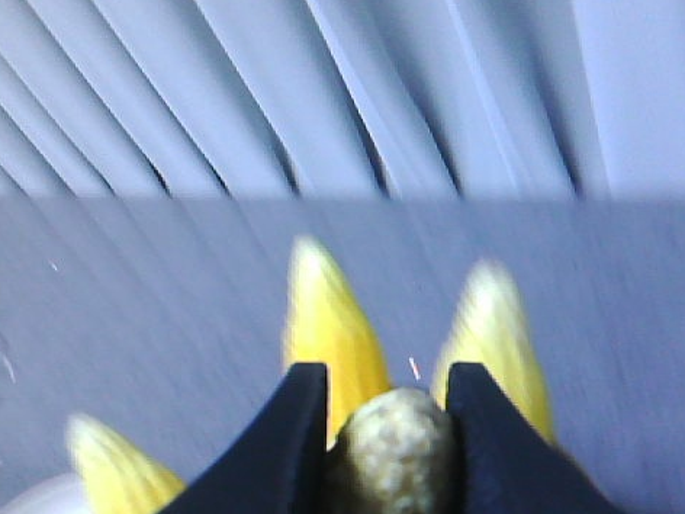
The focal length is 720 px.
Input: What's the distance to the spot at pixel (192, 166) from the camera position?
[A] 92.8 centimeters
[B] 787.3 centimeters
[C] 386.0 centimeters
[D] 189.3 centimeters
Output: A
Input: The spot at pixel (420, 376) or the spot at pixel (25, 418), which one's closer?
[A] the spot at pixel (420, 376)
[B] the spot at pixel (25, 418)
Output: A
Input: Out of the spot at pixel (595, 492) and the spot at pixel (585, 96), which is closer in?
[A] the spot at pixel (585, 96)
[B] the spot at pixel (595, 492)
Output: B
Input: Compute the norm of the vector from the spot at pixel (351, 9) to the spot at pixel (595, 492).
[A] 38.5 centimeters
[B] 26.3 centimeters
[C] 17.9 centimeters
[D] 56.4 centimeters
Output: D
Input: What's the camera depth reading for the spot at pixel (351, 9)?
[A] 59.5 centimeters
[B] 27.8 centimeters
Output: A
